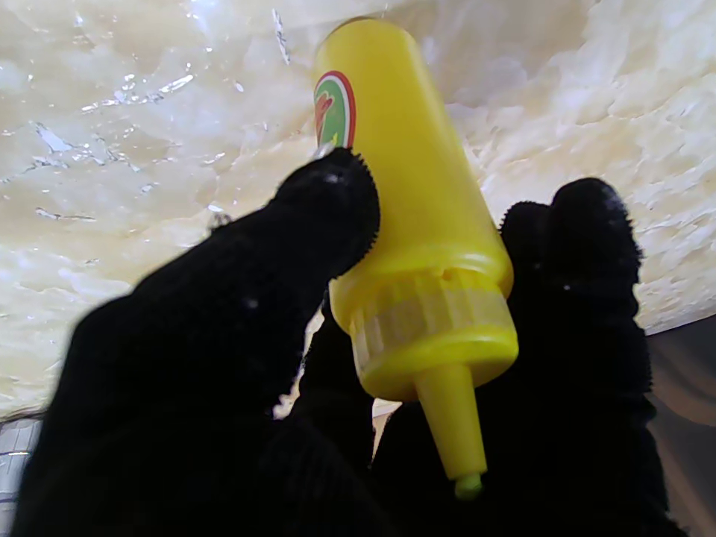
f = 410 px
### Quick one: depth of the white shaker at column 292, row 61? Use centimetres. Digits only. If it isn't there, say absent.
absent

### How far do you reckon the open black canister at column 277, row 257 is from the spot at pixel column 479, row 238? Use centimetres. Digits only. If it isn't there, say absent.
absent

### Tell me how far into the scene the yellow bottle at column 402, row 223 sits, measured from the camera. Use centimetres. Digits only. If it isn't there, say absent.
9.1

